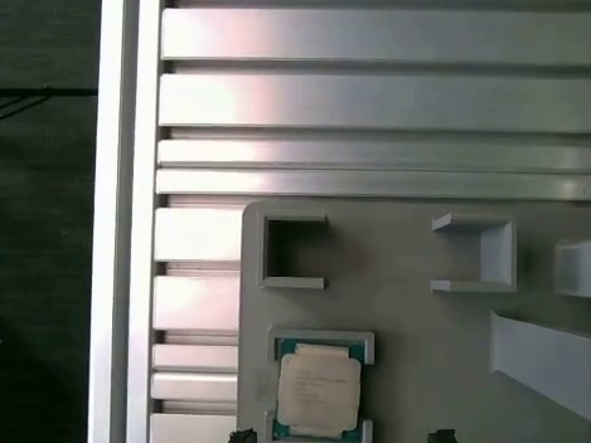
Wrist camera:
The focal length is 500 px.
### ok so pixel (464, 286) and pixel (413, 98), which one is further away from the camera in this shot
Pixel (413, 98) is further.

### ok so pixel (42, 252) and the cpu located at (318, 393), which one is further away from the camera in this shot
Pixel (42, 252) is further.

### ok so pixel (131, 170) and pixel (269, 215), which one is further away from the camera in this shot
Pixel (131, 170) is further.

